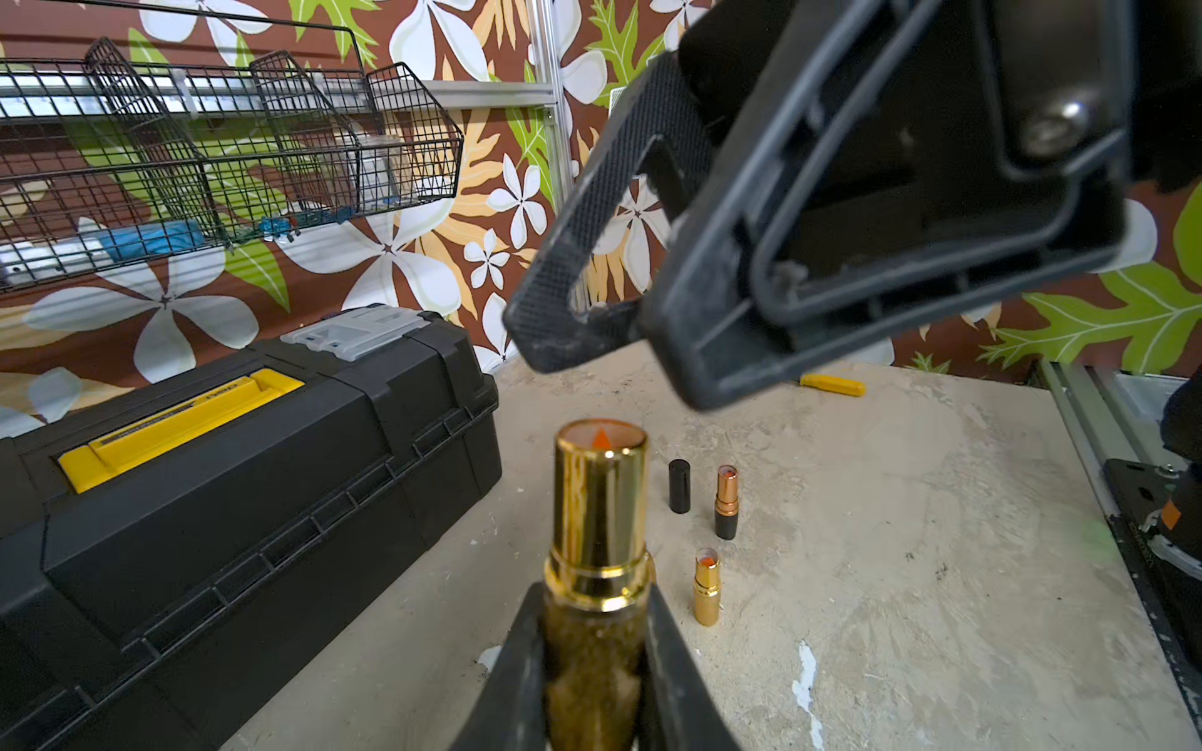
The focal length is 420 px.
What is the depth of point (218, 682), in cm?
26.8
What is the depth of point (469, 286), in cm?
69.8
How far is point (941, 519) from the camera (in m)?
0.366
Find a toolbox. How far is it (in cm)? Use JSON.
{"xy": [215, 512], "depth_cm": 25.3}
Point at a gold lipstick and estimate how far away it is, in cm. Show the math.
Location: (598, 561)
Edges: (545, 584), (649, 585)
Span in the image = sqrt((649 - 545)^2 + (585 - 584)^2) = 104 px
True span ≈ 1.9 cm
Depth = focal length * true span / span in the image = 420 * 1.9 / 104 = 7.7 cm
